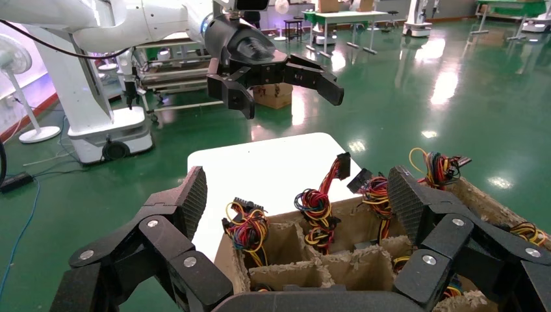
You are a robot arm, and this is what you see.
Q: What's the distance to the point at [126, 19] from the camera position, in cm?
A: 48.4 cm.
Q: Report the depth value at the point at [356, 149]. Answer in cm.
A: 226.1 cm.
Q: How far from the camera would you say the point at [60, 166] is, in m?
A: 2.093 m.
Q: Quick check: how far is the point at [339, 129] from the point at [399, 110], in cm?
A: 75.7 cm.
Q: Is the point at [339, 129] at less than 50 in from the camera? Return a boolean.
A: False
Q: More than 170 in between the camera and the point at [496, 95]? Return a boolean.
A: False
